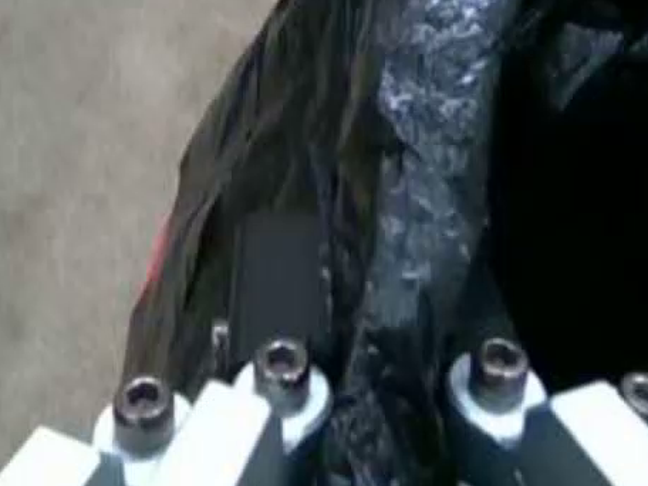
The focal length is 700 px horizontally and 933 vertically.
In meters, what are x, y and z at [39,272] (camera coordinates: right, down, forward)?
(-0.218, 0.017, 0.521)

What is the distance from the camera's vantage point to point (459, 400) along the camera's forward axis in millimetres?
95

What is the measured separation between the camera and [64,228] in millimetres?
549

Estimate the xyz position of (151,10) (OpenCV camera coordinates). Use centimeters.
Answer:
(-18.3, -18.5, 71.9)

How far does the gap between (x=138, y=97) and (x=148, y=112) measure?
17mm

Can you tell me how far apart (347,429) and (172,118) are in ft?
1.916

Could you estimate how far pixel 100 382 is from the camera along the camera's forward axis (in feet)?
1.618

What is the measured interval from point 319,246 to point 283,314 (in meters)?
0.011

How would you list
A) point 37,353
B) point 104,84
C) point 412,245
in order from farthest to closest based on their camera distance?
point 104,84
point 37,353
point 412,245

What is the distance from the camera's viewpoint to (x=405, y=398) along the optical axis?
0.310 feet

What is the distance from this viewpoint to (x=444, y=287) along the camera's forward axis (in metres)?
0.098

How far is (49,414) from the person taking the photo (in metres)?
0.470

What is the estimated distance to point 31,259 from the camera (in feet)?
1.720

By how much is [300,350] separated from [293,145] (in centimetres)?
4.1

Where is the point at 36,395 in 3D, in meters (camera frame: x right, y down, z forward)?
(-0.199, 0.079, 0.473)

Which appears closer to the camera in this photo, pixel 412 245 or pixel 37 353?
pixel 412 245

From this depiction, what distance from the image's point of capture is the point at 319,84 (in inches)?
5.01

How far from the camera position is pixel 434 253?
99 mm

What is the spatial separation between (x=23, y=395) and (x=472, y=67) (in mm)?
441

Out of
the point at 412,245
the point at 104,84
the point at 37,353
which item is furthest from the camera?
the point at 104,84
